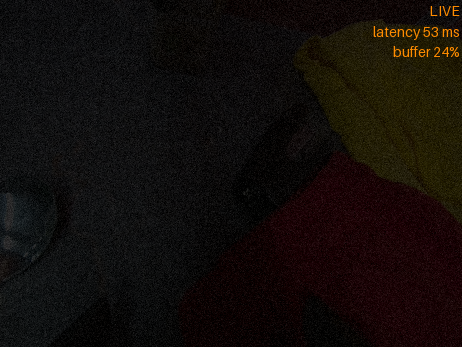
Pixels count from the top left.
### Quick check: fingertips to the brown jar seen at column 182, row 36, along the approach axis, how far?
5 inches.

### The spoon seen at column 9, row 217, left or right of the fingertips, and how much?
Looks like 4 inches to the left.

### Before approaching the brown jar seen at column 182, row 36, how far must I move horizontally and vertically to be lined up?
1 inch to the left and 4 inches up to line up with the brown jar seen at column 182, row 36.

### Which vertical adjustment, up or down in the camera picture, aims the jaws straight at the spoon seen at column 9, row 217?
In the picture, up.

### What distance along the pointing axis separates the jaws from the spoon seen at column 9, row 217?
About 1 inch.

